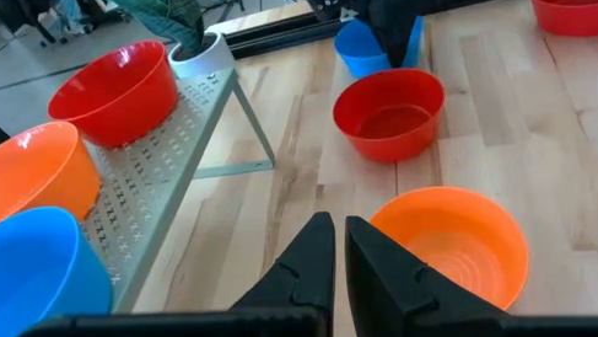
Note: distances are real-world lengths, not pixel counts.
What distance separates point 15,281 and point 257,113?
0.39 metres

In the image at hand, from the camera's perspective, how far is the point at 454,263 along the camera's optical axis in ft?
1.06

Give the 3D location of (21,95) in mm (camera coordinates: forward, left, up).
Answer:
(3631, 2533, 668)

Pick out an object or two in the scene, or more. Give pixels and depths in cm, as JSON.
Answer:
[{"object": "orange bowl", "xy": [448, 239], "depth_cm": 33.7}]

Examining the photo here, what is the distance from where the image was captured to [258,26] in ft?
2.47

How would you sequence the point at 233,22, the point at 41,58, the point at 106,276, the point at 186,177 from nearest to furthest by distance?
the point at 106,276, the point at 186,177, the point at 233,22, the point at 41,58

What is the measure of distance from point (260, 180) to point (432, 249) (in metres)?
0.22

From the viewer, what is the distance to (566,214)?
1.061 feet

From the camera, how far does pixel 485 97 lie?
0.45 m

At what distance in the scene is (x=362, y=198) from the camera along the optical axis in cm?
40.6

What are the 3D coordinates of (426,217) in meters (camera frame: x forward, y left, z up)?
(0.339, -0.109, -0.041)

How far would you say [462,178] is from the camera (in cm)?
38.2

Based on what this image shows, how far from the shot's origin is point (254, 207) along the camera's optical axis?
0.45m

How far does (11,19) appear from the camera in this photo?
13.502 feet

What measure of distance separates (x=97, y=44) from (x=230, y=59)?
3834mm

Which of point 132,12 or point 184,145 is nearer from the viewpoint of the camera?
point 184,145

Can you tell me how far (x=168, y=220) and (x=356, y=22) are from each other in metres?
0.44

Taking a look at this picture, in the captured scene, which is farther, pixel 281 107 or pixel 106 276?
pixel 281 107
